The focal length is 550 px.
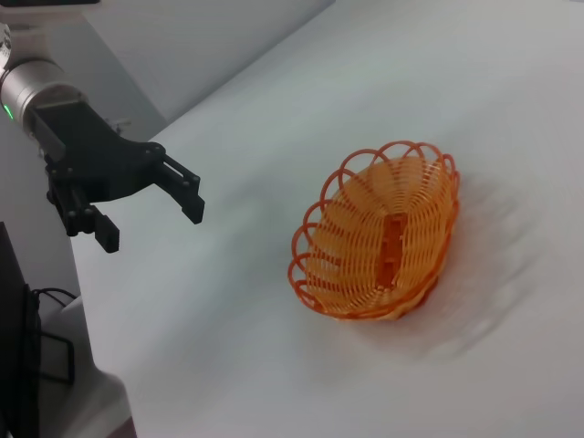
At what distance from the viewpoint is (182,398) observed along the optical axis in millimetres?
437

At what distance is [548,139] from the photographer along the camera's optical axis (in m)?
0.437

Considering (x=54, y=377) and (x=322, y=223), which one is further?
(x=54, y=377)

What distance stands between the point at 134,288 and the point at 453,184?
1.131 ft

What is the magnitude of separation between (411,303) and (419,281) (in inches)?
0.63

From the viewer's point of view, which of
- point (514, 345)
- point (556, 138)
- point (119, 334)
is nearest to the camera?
point (514, 345)

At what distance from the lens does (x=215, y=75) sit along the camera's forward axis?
0.840 metres

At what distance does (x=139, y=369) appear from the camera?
0.487 meters

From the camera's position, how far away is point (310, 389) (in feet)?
1.265

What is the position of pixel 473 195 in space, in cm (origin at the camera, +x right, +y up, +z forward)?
(13.7, 1.9, 43.3)

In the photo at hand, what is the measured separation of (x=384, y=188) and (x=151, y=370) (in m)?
0.252

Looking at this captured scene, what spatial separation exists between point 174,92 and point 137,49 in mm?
80

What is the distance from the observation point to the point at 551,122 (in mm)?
447

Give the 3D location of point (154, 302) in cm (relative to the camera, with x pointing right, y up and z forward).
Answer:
(-14.1, -8.1, 54.3)

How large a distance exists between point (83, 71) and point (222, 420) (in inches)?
32.98

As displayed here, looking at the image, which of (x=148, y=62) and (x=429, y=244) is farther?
(x=148, y=62)

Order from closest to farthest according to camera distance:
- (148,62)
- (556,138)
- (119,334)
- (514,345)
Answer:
1. (514,345)
2. (556,138)
3. (119,334)
4. (148,62)

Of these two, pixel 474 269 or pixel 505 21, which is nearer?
pixel 474 269

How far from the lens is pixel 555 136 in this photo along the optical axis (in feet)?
1.431

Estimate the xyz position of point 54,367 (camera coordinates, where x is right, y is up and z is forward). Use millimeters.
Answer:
(-399, -241, 914)

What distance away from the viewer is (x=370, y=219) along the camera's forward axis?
452 millimetres

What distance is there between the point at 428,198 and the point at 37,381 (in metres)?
0.734

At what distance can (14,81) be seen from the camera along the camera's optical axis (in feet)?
1.460
